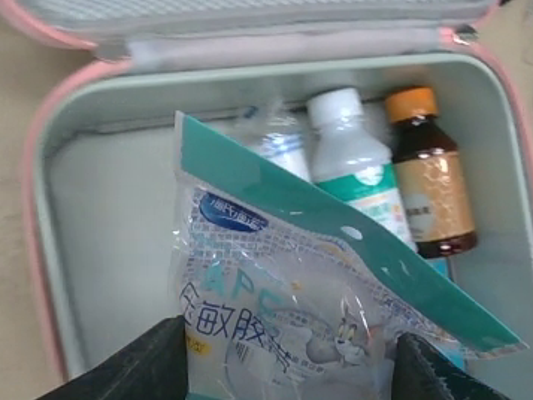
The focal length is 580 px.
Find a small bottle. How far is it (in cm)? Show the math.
Pixel: (429, 169)
Edge pixels: (411, 90), (447, 255)
Apparent size = sqrt((447 - 411)**2 + (255 - 90)**2) = 169 px
Physical size ~ 9.8 cm
Distance = focal length * physical size / apparent size = 580 * 9.8 / 169 = 33.6 cm
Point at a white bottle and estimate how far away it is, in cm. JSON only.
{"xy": [353, 169], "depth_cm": 31.1}
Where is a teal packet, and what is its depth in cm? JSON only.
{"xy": [299, 296], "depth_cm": 13.8}
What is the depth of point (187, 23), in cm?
24.0
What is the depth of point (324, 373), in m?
0.144
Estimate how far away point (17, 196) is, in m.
0.284
